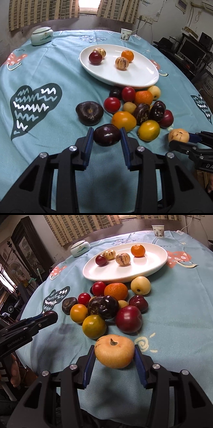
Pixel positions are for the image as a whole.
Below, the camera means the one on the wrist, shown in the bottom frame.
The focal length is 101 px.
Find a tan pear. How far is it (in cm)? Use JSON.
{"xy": [114, 353], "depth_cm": 9.6}
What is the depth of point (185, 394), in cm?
4.1
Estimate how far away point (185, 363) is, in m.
0.10
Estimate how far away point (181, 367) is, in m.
0.10
